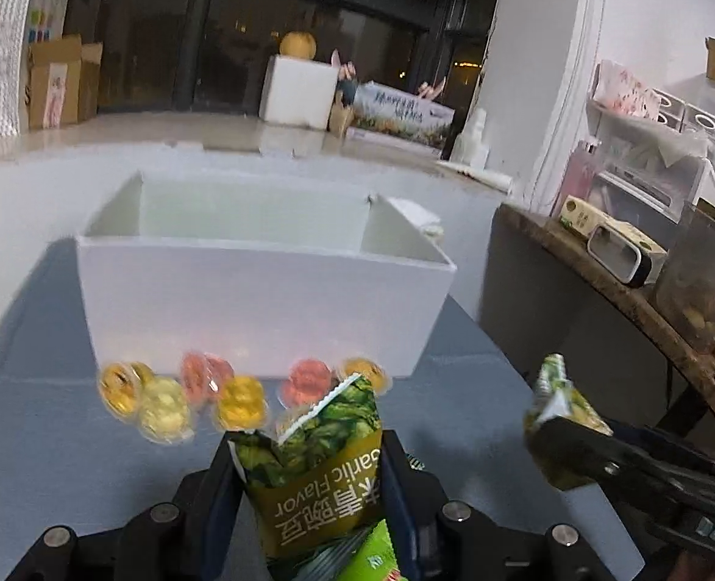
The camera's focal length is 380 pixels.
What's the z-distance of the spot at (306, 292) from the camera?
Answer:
26.6cm
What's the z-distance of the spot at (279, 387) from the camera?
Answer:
29.8cm
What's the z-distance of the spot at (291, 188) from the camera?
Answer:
42.6cm
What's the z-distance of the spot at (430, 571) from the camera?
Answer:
6.1cm
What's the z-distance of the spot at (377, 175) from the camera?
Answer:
63.4cm
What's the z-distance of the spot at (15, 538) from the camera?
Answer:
11.3cm
